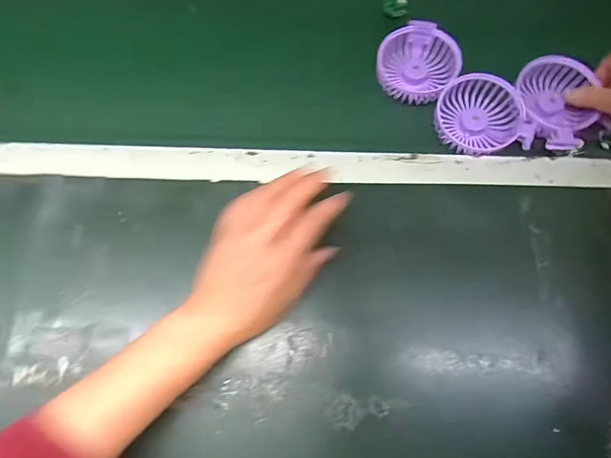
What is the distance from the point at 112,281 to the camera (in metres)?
0.375

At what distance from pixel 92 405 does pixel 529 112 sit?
484 millimetres

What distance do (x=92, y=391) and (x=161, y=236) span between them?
154mm

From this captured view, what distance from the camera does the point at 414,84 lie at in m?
0.449

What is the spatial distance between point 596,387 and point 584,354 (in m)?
0.029

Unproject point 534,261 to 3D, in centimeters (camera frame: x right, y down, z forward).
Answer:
(21.9, 3.1, 37.2)

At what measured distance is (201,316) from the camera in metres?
0.313

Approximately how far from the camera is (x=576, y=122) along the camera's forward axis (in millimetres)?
422

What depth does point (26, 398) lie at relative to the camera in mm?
346

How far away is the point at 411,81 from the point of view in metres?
0.447

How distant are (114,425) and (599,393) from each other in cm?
40.1

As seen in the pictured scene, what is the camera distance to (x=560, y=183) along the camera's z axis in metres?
0.396

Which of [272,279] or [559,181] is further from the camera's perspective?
[559,181]

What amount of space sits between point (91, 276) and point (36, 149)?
160 mm

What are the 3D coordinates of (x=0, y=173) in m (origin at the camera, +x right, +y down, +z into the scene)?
(-0.318, -0.058, 0.404)

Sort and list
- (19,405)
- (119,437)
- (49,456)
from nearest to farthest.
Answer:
(49,456) < (119,437) < (19,405)

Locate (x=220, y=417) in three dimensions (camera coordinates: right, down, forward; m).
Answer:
(-0.075, 0.166, 0.342)

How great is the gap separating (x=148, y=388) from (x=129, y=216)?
0.174 metres

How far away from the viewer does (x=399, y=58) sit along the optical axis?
46.9 centimetres

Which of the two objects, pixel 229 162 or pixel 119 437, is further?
pixel 229 162

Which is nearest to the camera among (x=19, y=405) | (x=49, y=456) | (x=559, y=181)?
(x=49, y=456)

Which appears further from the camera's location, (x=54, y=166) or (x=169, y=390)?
(x=54, y=166)

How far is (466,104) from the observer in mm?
438
